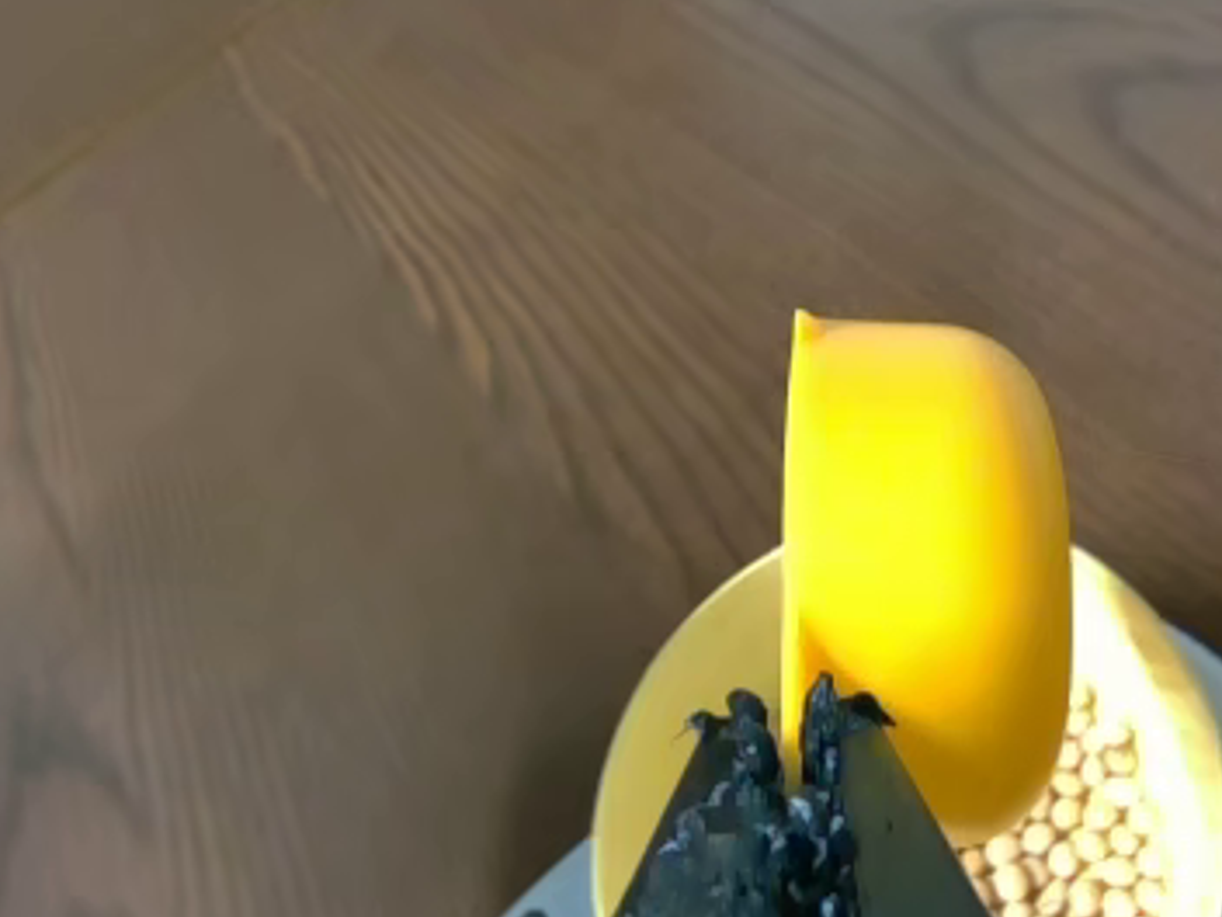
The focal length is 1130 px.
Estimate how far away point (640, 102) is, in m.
0.540
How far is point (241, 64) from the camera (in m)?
0.762
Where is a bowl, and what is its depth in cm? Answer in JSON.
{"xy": [720, 651], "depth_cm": 24.6}
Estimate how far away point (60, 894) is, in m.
0.377
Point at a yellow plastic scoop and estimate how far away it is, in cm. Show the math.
Pixel: (928, 515)
Opposite edges: (786, 575), (1070, 583)
Span in pixels = sqrt((1070 - 786)**2 + (583 - 575)**2) = 284 px
Physical span ~ 3.0 cm
Distance = focal length * physical span / span in pixels = 1130 * 3.0 / 284 = 11.9 cm
